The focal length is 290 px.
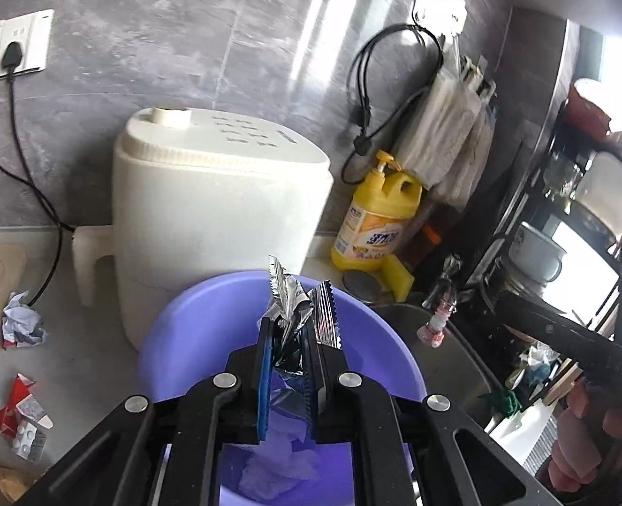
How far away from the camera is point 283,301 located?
12.9 centimetres

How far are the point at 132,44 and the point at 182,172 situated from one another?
263mm

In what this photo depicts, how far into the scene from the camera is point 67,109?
24.4 centimetres

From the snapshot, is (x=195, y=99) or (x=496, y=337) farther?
(x=496, y=337)

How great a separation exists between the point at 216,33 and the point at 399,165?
1.200 feet

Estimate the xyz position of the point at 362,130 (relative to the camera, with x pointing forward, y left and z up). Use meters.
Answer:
(0.442, -0.089, 0.201)

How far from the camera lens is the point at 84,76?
9.10 inches

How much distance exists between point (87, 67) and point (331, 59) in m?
0.353

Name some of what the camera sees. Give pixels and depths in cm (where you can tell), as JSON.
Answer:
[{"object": "crumpled silver foil wrapper", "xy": [286, 300], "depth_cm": 13.0}, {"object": "red wrapper", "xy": [11, 403]}, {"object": "white appliance", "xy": [216, 196], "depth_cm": 19.0}, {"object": "crumpled paper ball", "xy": [21, 321]}, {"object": "pill blister", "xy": [30, 438]}, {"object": "purple bucket", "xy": [201, 314], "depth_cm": 20.0}]

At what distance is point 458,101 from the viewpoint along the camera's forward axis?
426mm

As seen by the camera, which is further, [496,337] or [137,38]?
[496,337]

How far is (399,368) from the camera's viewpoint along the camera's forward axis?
0.683ft

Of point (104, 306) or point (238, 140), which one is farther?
point (104, 306)

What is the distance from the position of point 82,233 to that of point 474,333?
0.670 meters

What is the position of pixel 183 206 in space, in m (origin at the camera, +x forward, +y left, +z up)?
(0.185, 0.089, 0.033)

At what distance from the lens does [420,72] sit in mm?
438

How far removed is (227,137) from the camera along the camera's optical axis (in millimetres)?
218

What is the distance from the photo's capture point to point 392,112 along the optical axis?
0.472 m
